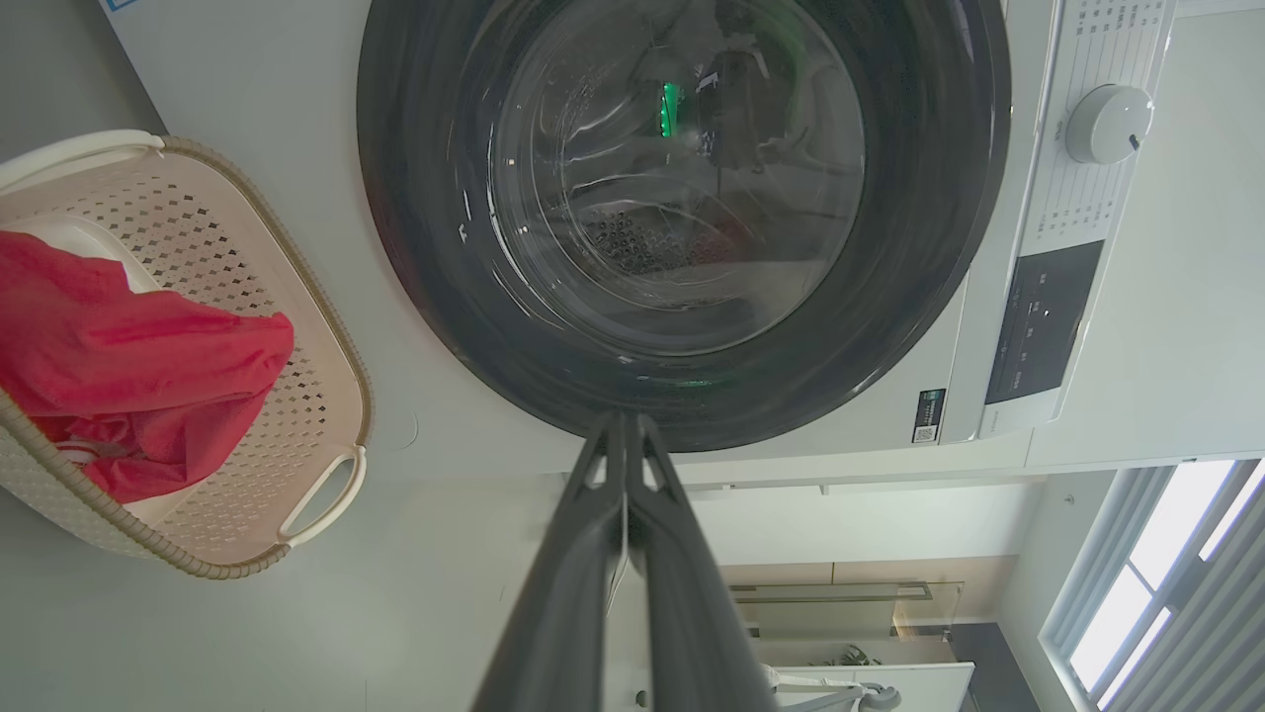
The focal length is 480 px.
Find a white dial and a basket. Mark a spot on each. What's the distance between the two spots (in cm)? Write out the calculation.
White dial: pixel (1109, 125), depth ≈ 30.9 cm
Basket: pixel (129, 194), depth ≈ 32.9 cm
Offset across the image ≈ 68.4 cm
Depth offset = 32.9 − 30.9 = 2.0 cm
Distance = √(offset across the image² + depth offset²) = √(68.4² + 2.0²) = 68.4 cm
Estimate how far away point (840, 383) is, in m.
0.378
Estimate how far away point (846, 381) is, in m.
0.376
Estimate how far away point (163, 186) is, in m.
0.332
